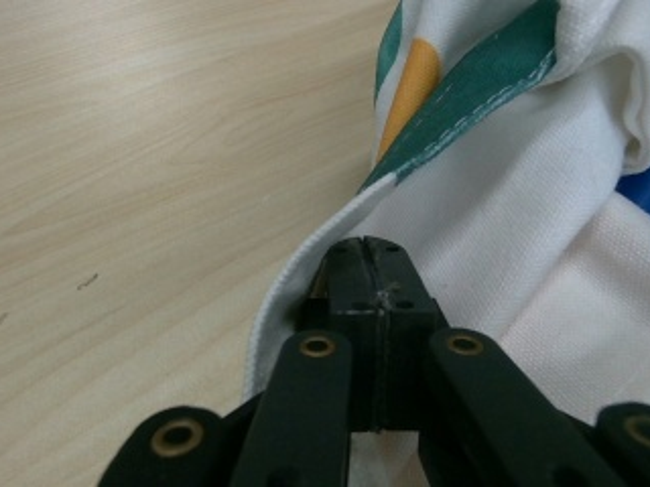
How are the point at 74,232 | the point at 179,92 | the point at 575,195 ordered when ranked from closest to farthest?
the point at 575,195 < the point at 74,232 < the point at 179,92

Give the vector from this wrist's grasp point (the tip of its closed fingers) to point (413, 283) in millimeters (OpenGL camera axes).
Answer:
(7, 0, 28)

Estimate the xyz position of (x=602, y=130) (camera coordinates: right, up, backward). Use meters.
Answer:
(0.063, 0.026, -0.099)

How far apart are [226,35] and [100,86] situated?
72 mm

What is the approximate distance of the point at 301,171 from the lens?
0.204 metres

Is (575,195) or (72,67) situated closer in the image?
(575,195)

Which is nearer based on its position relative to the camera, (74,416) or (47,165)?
(74,416)

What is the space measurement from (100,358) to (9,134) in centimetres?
12.5

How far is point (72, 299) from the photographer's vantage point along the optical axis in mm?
175

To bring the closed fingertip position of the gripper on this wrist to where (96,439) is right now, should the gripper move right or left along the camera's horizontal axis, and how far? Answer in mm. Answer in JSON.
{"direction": "left", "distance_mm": 89}

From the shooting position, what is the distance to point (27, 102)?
8.61 inches

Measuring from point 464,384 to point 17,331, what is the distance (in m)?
0.175

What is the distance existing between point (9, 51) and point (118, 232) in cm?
13.4

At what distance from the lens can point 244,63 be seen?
0.767ft

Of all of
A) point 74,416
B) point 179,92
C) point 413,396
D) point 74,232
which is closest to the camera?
point 413,396

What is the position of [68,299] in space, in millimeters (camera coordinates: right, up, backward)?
(-102, -22, -175)

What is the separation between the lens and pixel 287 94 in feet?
0.740

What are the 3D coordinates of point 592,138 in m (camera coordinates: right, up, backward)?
(0.064, 0.025, -0.105)

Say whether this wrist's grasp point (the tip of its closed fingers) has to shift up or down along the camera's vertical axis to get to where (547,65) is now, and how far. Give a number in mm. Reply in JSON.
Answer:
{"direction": "up", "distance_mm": 42}

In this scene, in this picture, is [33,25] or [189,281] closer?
[189,281]

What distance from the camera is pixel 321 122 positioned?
0.218 meters

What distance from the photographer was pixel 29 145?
0.207 meters

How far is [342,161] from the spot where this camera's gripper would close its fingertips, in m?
0.105

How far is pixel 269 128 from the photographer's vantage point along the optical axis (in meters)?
0.215

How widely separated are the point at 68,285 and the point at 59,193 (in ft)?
0.149

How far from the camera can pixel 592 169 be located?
0.107 m
